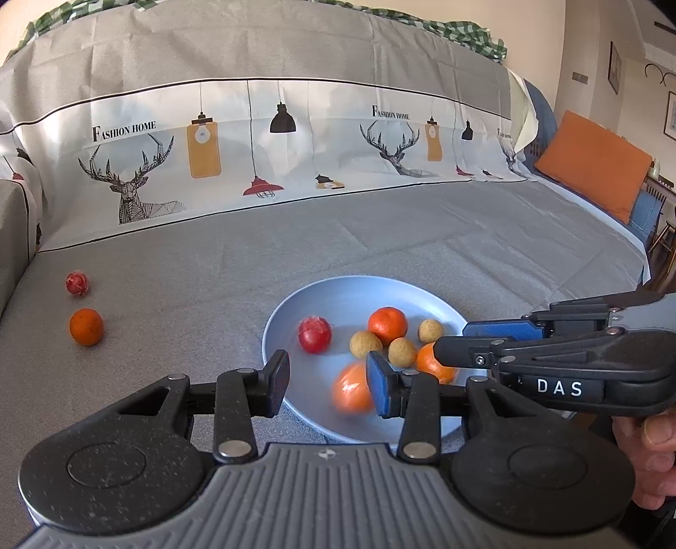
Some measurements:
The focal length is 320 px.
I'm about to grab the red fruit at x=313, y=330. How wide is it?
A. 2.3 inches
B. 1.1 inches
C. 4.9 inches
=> B
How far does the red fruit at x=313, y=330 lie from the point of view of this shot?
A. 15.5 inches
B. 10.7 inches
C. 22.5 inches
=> B
